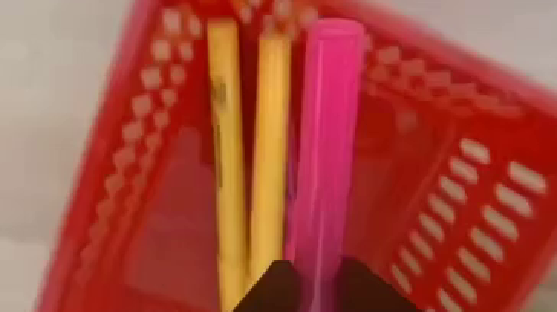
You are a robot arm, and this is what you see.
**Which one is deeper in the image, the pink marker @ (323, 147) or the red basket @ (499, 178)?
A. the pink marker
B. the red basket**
B.

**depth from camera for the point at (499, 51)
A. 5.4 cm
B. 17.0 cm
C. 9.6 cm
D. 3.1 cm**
B.

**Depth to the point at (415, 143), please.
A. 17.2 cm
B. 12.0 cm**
A.

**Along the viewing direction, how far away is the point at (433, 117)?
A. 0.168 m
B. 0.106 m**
A.

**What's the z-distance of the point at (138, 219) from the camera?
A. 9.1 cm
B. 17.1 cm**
B.

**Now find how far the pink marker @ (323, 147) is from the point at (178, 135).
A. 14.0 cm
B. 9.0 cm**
B.

